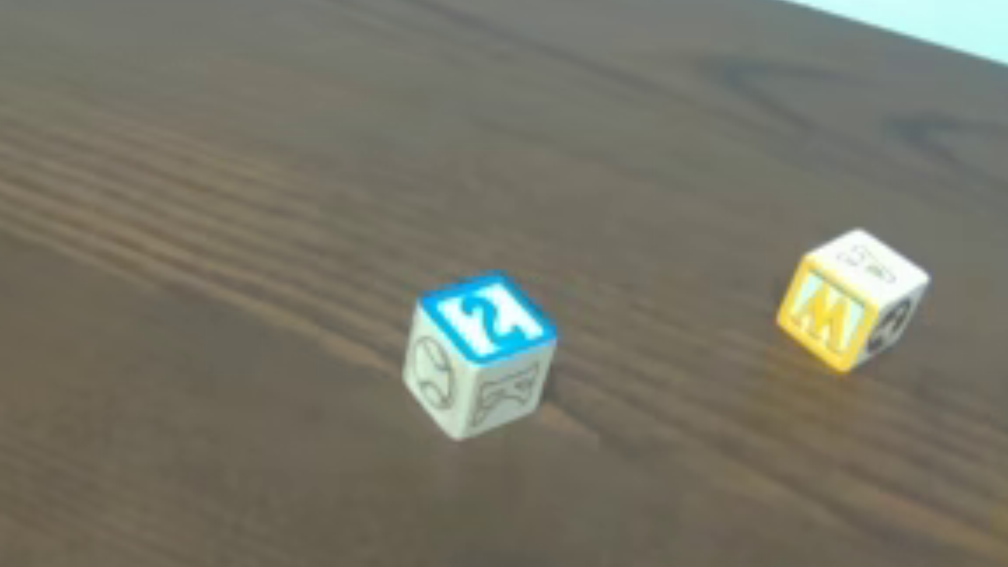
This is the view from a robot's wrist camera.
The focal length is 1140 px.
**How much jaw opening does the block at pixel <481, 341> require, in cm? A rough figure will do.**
4 cm

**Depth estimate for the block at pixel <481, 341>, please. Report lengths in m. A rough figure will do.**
0.30 m

